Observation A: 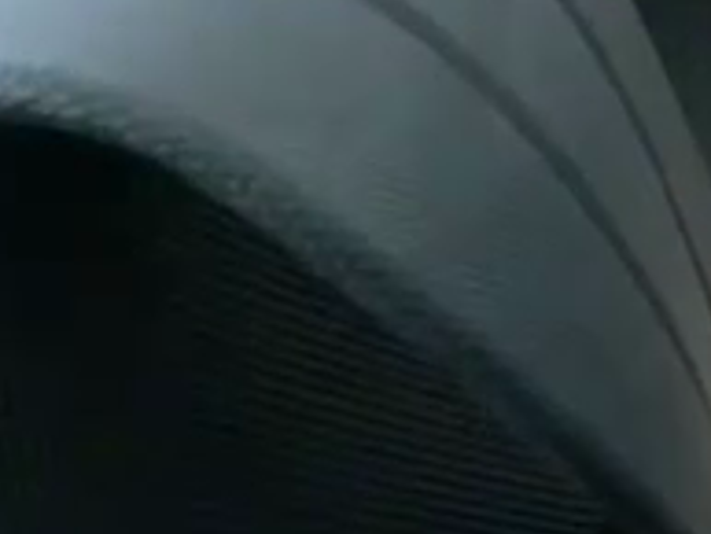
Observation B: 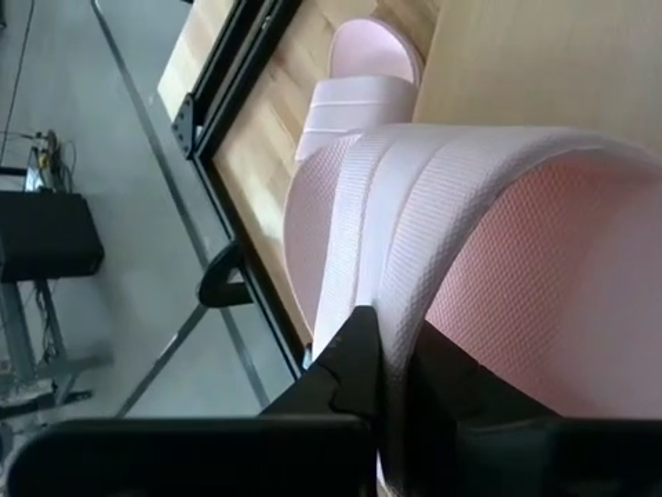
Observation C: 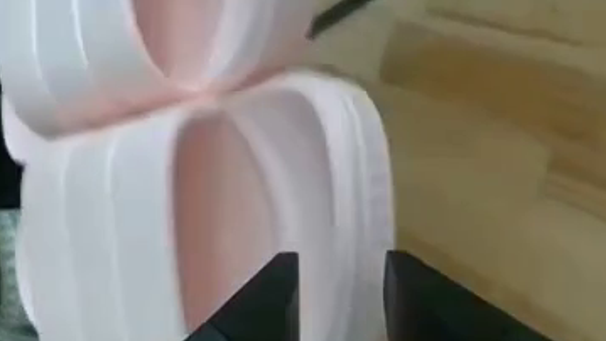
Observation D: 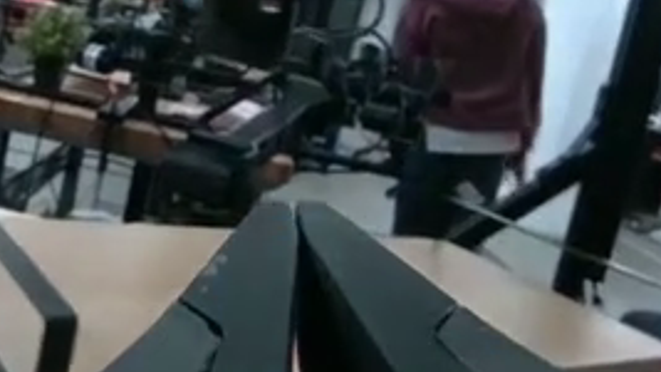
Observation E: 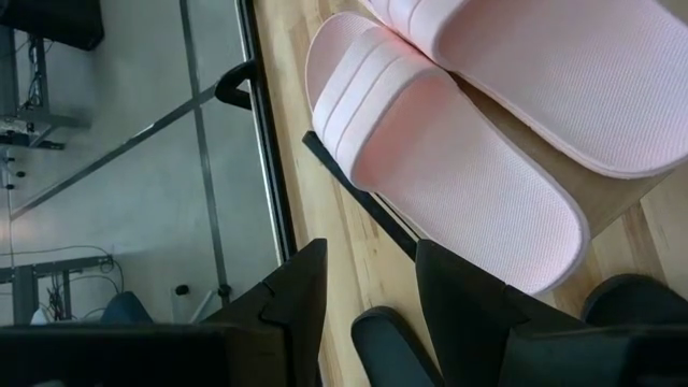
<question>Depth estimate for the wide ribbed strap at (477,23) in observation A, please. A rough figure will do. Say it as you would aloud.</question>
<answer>four inches</answer>
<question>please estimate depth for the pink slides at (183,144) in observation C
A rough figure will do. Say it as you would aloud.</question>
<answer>six inches</answer>
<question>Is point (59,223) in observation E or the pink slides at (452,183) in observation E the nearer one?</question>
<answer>the pink slides at (452,183) in observation E</answer>
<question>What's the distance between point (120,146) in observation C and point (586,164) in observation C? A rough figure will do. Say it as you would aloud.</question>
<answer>eight inches</answer>
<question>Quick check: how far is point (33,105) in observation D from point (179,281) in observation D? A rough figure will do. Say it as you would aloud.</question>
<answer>fifty-six inches</answer>
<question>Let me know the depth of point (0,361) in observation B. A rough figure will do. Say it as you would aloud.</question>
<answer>one hundred fourteen inches</answer>
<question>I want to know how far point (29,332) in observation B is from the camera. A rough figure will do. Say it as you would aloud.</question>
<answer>one hundred twenty-four inches</answer>
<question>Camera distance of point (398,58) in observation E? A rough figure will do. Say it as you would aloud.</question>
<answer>nine inches</answer>
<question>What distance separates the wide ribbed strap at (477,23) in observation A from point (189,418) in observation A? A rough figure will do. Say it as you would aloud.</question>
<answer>two inches</answer>
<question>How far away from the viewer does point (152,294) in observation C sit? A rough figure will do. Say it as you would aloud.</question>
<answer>six inches</answer>
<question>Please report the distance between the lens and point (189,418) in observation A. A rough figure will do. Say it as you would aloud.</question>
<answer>five inches</answer>
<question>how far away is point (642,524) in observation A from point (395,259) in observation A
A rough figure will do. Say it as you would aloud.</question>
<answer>one inch</answer>
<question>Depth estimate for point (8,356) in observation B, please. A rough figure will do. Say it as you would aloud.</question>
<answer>one hundred fifteen inches</answer>
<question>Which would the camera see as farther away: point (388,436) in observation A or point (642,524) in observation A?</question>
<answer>point (388,436) in observation A</answer>
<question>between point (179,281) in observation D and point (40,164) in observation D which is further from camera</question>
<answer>point (40,164) in observation D</answer>
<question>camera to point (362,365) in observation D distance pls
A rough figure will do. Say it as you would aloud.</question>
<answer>three inches</answer>
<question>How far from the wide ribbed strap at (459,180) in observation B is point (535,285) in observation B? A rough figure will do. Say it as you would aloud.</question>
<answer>three inches</answer>
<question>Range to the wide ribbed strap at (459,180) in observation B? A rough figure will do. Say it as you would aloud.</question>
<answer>three inches</answer>
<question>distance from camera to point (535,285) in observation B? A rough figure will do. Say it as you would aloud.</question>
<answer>five inches</answer>
